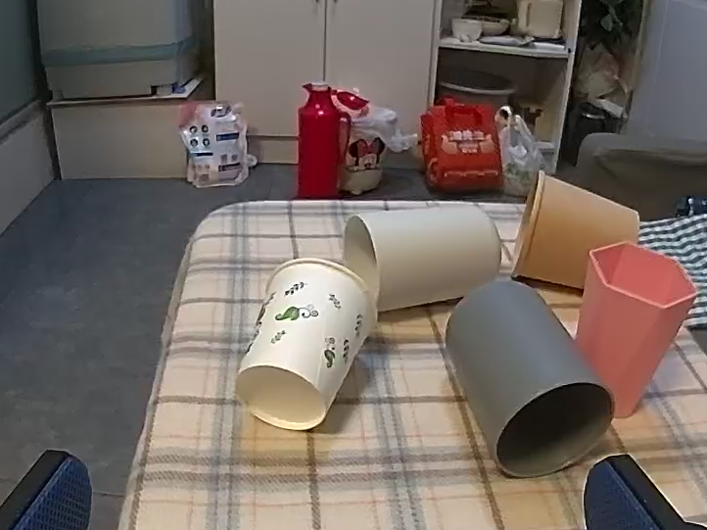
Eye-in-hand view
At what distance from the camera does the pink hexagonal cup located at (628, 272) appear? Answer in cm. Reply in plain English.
The pink hexagonal cup located at (628, 272) is at a depth of 35.0 cm.
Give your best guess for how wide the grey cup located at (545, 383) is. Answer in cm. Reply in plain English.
The width of the grey cup located at (545, 383) is 6.6 cm.
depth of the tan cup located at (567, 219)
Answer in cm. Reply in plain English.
The range from the camera to the tan cup located at (567, 219) is 42.9 cm.
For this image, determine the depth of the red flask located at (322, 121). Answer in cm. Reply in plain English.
The distance from the camera to the red flask located at (322, 121) is 160.1 cm.
